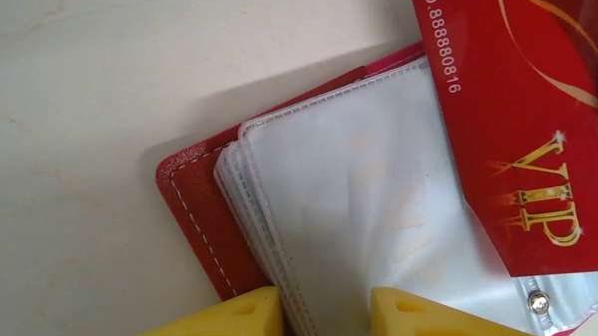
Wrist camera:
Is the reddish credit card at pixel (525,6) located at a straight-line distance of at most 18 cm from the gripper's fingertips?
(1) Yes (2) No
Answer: (1) Yes
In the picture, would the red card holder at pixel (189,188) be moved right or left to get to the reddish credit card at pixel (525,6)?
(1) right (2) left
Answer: (1) right
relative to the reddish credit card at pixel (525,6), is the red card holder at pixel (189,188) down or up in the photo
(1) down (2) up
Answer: (1) down
